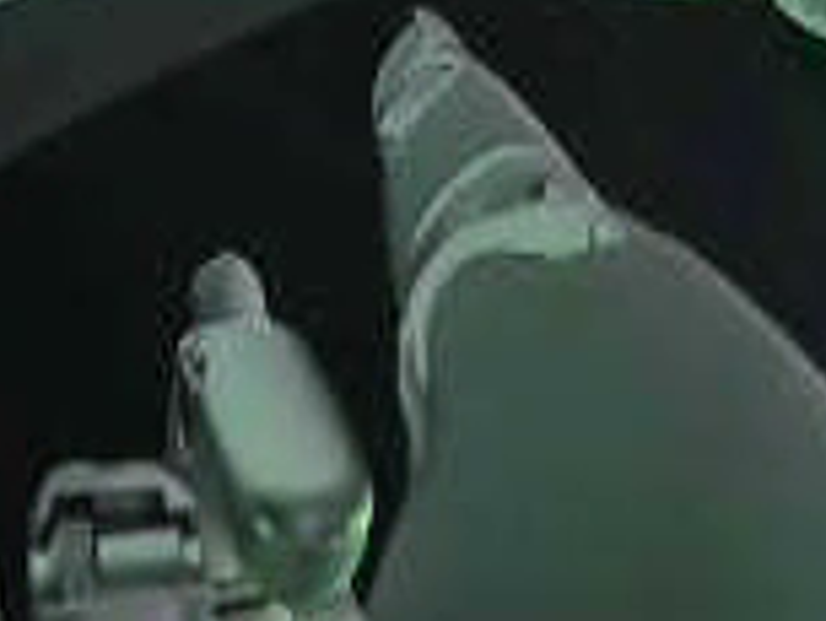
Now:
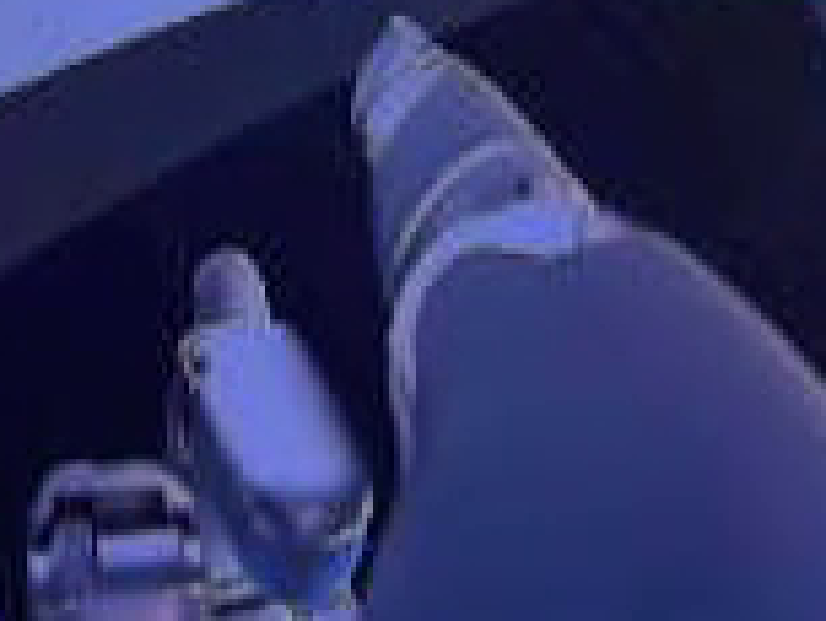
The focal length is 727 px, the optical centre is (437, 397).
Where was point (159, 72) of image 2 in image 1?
[48, 26]
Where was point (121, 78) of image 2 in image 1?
[8, 32]
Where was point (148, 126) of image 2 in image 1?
[41, 79]
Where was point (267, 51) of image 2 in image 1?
[164, 1]
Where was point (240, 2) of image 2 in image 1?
out of view
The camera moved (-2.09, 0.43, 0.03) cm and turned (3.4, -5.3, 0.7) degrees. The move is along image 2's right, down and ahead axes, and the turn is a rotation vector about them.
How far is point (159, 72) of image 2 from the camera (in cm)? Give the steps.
Match in image 1: (48, 26)
Lens distortion: too large to triangulate
Depth by eye ≈ 29.0 cm
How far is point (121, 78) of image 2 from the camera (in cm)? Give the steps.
Match in image 1: (8, 32)
Lens distortion: too large to triangulate
Depth by eye ≈ 27.0 cm
